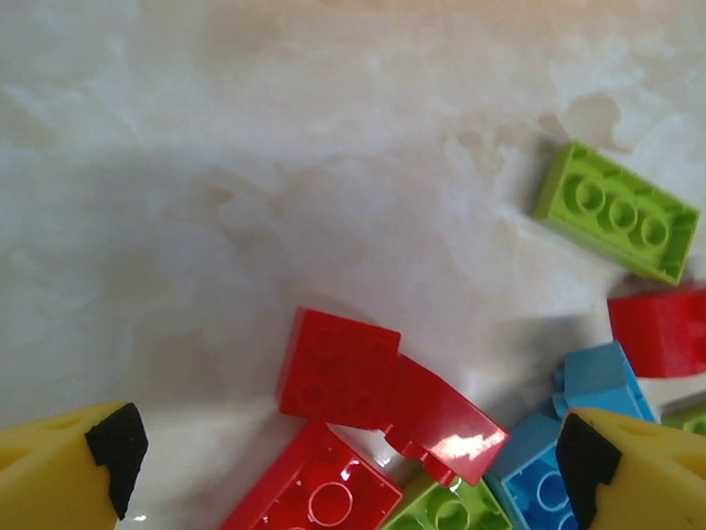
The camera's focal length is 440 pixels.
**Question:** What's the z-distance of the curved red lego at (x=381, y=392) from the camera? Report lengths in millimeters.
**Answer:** 131 millimeters

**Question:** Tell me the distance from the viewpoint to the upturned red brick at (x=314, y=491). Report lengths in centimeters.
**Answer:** 12.7 centimeters

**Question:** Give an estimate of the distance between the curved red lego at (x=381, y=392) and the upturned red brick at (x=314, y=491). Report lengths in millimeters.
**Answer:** 35 millimeters

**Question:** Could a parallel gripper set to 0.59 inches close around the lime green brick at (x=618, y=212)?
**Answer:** no

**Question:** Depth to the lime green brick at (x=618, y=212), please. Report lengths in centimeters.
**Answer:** 17.1 centimeters

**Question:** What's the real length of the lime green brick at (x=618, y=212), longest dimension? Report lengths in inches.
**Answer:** 2.6 inches

